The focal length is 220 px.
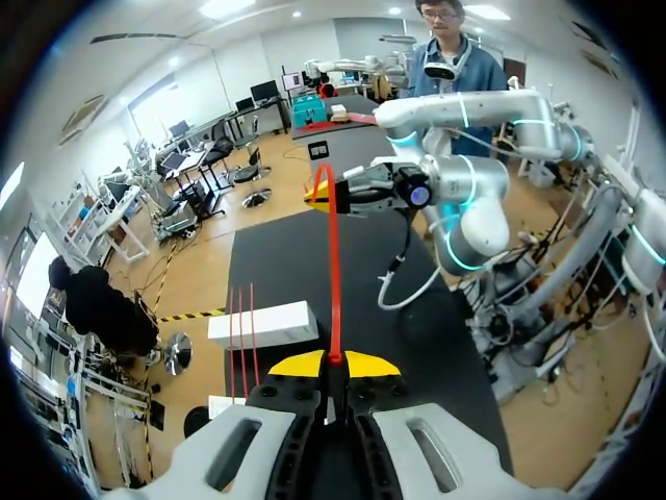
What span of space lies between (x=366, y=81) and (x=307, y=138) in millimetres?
3525

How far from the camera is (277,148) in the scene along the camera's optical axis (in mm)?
3478

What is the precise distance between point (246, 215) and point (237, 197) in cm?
51.1

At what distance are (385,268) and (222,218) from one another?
2310mm

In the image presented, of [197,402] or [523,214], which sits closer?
[197,402]

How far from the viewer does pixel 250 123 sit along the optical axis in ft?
12.788

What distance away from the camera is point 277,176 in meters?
2.741

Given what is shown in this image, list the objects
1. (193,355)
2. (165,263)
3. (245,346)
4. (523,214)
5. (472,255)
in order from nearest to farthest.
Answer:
(472,255) < (245,346) < (193,355) < (523,214) < (165,263)

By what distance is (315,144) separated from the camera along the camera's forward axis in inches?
63.07

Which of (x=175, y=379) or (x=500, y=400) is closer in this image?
(x=500, y=400)

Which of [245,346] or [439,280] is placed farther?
[439,280]

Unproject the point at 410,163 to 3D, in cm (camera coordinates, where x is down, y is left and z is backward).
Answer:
(-15.5, -11.9, -32.5)

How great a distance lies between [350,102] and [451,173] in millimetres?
2482

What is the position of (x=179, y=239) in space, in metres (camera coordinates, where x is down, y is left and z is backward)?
(-0.234, 1.998, -2.254)

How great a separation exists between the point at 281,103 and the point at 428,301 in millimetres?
4646

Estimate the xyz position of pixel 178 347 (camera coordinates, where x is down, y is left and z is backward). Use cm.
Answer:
(73.3, 130.2, -134.2)

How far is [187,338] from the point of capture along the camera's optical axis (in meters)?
1.405

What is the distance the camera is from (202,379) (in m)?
1.191

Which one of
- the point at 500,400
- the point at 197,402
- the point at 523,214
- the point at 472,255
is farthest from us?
the point at 523,214

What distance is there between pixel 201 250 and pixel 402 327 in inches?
87.27

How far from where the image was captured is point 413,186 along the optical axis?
301 mm

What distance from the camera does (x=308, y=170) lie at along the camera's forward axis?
2.701 metres

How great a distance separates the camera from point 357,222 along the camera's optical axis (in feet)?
2.659
